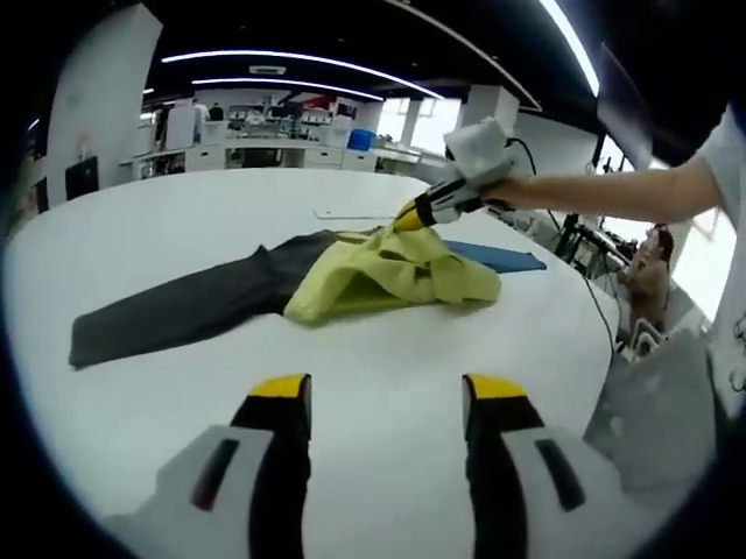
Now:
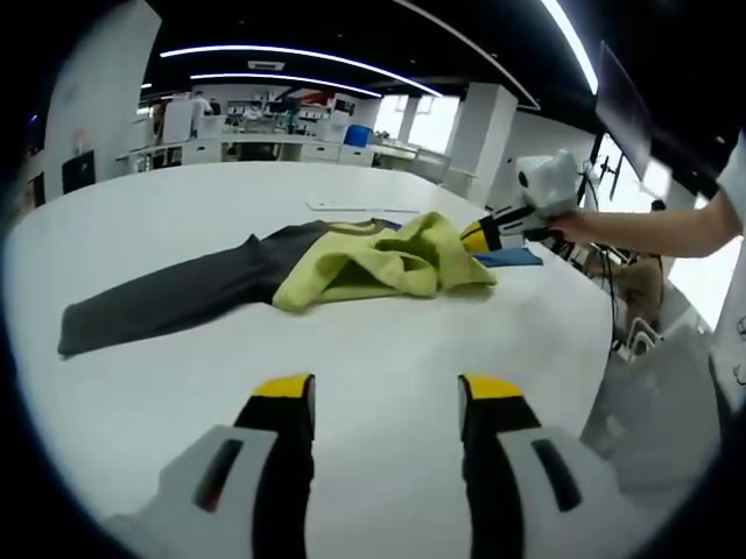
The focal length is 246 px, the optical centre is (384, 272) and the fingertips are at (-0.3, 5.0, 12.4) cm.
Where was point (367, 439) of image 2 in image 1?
[374, 447]
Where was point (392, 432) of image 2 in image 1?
[398, 440]
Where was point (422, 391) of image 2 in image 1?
[427, 402]
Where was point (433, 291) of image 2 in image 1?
[439, 301]
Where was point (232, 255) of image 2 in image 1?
[242, 266]
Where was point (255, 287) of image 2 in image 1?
[267, 298]
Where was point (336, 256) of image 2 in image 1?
[344, 266]
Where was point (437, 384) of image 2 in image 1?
[443, 393]
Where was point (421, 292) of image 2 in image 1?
[427, 303]
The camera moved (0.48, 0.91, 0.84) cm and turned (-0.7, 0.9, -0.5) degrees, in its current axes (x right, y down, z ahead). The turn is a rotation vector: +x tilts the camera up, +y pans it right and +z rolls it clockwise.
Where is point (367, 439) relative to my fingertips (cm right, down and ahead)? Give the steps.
Match in image 1: (374, 447)
Lens distortion: too large to triangulate
Depth by eye ≈ 14.6 cm
Right of the camera ≈ -1.2 cm
Down from the camera ≈ 11.9 cm
From the fingertips = (right, down, depth) - fingertips = (-1.2, 11.9, 14.6) - (-0.3, 5.0, 12.4) = (-0.9, 6.9, 2.2) cm
Between the fingers? no
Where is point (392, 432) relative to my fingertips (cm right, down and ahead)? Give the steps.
Match in image 1: (398, 440)
Lens distortion: too large to triangulate
Depth by eye ≈ 15.5 cm
Right of the camera ≈ 0.6 cm
Down from the camera ≈ 11.9 cm
From the fingertips = (right, down, depth) - fingertips = (0.6, 11.9, 15.5) - (-0.3, 5.0, 12.4) = (0.9, 6.9, 3.1) cm
Between the fingers? no
